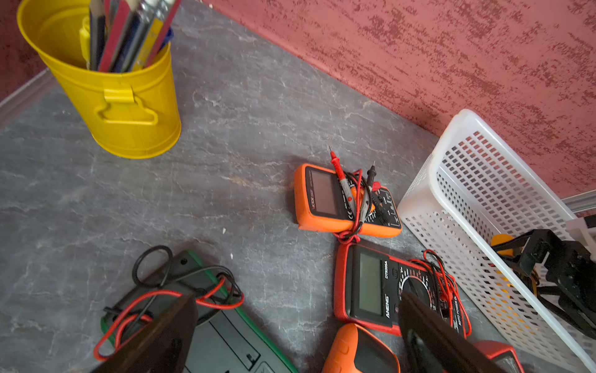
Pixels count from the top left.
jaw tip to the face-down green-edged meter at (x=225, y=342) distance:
13 centimeters
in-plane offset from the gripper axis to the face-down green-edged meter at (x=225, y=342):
left by 6 centimeters and down by 11 centimeters
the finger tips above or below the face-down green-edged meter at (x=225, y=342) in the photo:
above
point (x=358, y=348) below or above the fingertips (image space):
below
